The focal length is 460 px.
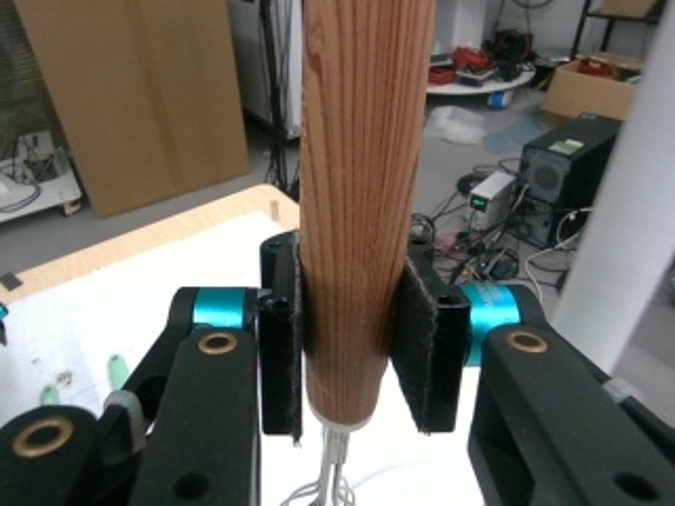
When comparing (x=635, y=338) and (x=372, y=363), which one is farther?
(x=635, y=338)

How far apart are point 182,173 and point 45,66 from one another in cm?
65.8

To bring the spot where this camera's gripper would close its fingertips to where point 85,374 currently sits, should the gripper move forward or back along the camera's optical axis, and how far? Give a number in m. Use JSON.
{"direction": "forward", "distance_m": 0.368}

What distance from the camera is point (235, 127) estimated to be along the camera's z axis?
2034 mm

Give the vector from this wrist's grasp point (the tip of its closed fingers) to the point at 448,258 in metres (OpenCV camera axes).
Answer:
(0.391, 0.012, 1.569)

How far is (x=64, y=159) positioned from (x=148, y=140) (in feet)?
1.948

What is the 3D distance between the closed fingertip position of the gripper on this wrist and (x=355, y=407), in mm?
31

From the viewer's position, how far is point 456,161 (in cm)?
227.4

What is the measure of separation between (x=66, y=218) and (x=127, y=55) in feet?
2.471

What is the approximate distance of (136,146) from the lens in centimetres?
183.5

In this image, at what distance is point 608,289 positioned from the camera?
123mm

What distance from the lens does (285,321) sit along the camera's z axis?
0.076 metres

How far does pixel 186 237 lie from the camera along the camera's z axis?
2.303 ft

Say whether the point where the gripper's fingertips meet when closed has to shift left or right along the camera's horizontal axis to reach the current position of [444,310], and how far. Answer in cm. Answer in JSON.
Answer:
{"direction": "right", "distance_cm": 1.9}

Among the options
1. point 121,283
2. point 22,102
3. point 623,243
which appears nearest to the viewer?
point 623,243

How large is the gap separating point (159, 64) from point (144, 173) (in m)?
0.456

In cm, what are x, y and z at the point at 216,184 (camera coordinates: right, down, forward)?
(-57.5, -32.4, 212.1)

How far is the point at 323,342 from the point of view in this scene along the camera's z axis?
0.093 m

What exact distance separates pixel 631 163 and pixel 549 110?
2.755 metres

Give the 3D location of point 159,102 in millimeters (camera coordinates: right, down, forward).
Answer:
(-724, -613, 1797)

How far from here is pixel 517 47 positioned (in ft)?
9.775

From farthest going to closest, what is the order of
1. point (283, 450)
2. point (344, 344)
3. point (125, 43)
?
point (125, 43), point (283, 450), point (344, 344)

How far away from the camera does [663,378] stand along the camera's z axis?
4.112ft

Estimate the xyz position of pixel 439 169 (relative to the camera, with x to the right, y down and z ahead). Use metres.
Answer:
(0.476, -0.394, 2.218)

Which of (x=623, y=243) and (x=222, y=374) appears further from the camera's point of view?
(x=623, y=243)

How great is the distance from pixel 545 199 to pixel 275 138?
92.3cm

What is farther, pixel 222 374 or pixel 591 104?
pixel 591 104
